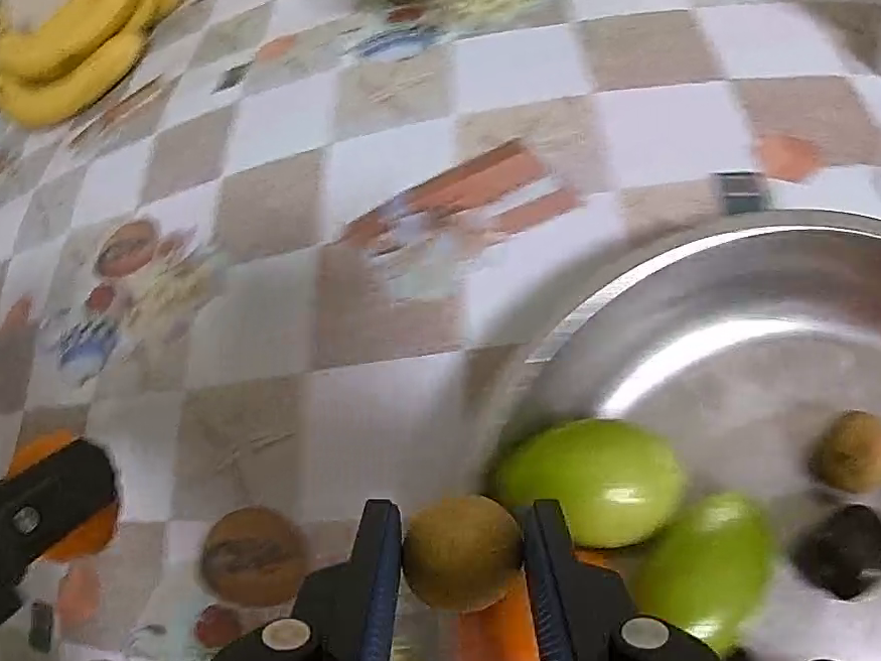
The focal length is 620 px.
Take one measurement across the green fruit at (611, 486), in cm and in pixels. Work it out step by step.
True size ≈ 4.8 cm
Edge pixels: (527, 440), (667, 517)
Size in pixels = sqrt((667 - 527)^2 + (517 - 440)^2) = 160 px
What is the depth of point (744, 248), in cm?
18.8
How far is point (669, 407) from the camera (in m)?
0.201
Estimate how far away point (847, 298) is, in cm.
18.7
